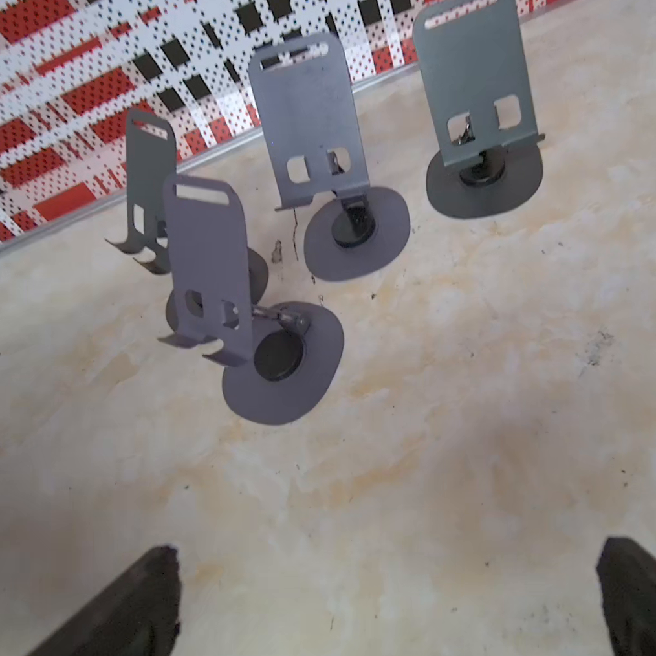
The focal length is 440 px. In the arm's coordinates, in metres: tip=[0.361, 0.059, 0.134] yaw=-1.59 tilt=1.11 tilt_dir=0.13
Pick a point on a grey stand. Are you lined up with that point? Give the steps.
Grey stand: pixel (479, 39)
Spot straight below the gripper: (468, 619)
Error right in the image ≈ 0.050 m
Error up in the image ≈ 0.250 m
Image right, in the arm's axes = (cos(yaw), sin(yaw)) = (cos(-1.59), sin(-1.59)) = (-0.019, -1.000)
Image up, in the arm's axes = (-sin(yaw), cos(yaw)) = (1.000, -0.019)
Move = error right × image right + error up × image up = 0.050 × (-0.019, -1.000) + 0.250 × (1.000, -0.019) = (0.249, -0.055) m
Target = tip + move = (0.361, 0.059) + (0.249, -0.055) = (0.610, 0.004) m
Distance to move = √(0.249² + (-0.055)²) = 0.255 m
Lined up (within 0.02 m)? 0.255 ≥ 0.02, so no
